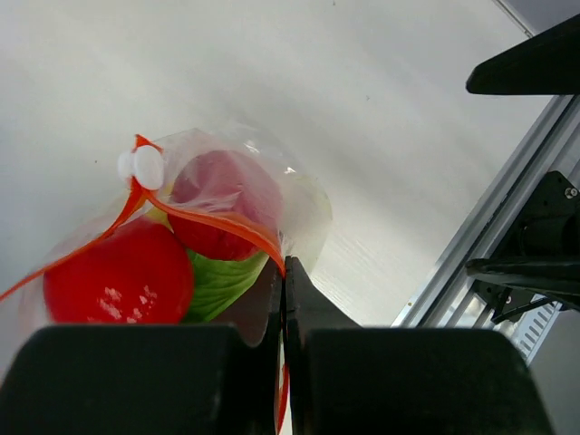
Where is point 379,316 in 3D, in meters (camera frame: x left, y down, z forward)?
(-0.098, 0.107, 0.392)

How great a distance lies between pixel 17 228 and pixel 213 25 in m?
0.28

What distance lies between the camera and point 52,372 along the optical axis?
31 mm

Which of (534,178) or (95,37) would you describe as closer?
(95,37)

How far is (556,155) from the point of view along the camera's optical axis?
468 millimetres

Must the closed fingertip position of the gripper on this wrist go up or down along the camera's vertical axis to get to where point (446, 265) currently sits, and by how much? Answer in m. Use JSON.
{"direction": "down", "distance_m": 0.034}

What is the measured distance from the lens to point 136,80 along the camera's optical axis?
362 mm

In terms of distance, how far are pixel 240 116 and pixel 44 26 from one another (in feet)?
0.69

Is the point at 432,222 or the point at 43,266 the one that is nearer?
the point at 43,266

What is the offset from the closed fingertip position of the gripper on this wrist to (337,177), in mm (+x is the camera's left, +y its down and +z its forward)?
(-54, -68, 248)

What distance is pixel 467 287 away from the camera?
421 mm

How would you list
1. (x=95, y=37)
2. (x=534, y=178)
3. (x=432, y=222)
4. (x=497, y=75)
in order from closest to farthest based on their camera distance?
(x=497, y=75) → (x=95, y=37) → (x=432, y=222) → (x=534, y=178)

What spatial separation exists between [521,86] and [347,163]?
0.827ft

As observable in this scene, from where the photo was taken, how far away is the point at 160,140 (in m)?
0.36

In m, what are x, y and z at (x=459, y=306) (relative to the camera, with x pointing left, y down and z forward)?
(-0.200, 0.102, 0.416)

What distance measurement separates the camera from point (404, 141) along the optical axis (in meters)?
0.42

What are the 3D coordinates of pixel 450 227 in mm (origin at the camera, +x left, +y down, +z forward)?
(-192, 7, 424)

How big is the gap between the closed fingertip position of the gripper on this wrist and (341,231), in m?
0.25

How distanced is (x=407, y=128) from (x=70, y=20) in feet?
1.25

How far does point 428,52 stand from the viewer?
0.44m

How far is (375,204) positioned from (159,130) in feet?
0.81

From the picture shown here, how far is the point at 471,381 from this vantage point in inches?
1.19

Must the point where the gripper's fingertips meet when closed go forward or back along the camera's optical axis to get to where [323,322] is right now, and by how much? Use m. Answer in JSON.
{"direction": "back", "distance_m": 0.068}

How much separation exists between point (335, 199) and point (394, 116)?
128 mm

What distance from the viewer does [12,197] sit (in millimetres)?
327

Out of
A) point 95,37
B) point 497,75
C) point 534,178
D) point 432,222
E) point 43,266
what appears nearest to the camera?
point 497,75

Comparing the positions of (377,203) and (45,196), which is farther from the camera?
(377,203)
